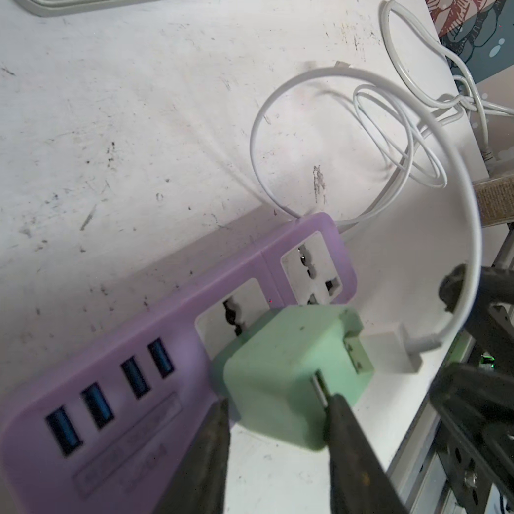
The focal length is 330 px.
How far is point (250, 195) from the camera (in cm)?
19.2
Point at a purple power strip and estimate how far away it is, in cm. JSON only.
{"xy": [83, 473], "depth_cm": 9.4}
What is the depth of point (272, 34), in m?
0.234
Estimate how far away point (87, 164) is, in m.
0.139
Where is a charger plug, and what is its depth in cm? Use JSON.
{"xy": [300, 342], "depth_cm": 10.6}
